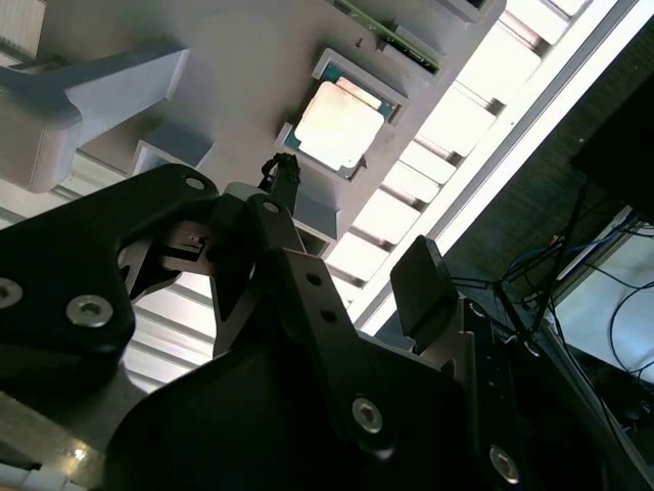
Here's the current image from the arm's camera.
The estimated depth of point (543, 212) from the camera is 48.4 in.
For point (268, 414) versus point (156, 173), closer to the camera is point (268, 414).
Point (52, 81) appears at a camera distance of 5.0 in.
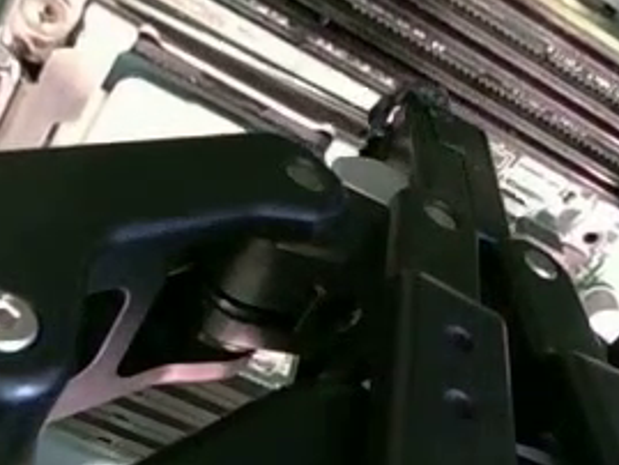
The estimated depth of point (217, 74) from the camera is 6.5 in.
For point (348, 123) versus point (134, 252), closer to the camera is point (134, 252).
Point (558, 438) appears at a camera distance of 3.8 in.
